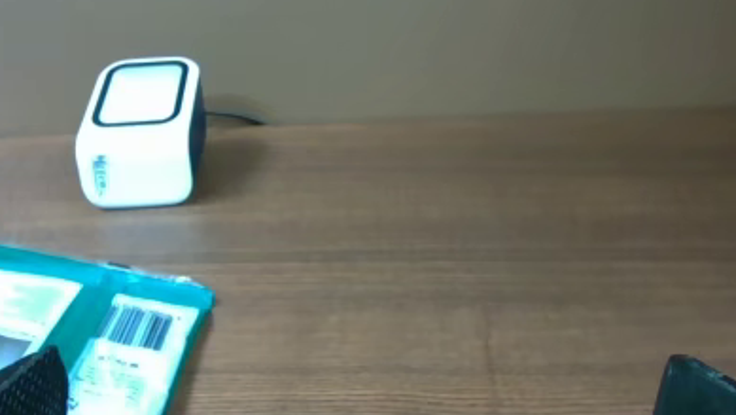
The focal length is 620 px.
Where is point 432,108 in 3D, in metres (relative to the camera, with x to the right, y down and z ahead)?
(0.065, -0.101, 0.623)

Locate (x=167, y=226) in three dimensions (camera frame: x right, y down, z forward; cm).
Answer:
(-15.4, 1.4, 47.1)

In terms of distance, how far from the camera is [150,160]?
0.474 metres

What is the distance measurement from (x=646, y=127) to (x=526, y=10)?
6.37 inches

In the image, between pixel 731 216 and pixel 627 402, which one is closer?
pixel 627 402

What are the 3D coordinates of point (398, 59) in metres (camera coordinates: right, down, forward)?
(0.030, -0.145, 0.594)

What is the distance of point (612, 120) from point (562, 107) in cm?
4.9

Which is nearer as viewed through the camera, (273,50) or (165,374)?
(165,374)

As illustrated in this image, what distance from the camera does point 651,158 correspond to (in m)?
0.535

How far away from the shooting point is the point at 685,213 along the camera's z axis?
1.511ft

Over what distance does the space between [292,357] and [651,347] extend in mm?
199

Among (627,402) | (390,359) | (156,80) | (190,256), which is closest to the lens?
(627,402)

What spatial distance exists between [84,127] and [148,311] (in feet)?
0.659

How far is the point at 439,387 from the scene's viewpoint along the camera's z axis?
0.328 meters

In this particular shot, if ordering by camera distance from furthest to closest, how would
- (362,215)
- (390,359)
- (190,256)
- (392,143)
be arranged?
(392,143) > (362,215) > (190,256) > (390,359)

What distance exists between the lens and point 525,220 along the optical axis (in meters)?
0.458

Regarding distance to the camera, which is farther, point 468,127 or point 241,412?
point 468,127

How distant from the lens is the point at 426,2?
566 mm

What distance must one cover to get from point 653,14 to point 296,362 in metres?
0.471

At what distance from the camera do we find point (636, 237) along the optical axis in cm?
43.7

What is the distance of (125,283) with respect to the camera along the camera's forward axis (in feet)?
1.206

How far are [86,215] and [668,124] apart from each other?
53.4 centimetres

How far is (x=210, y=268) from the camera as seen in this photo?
0.424 meters
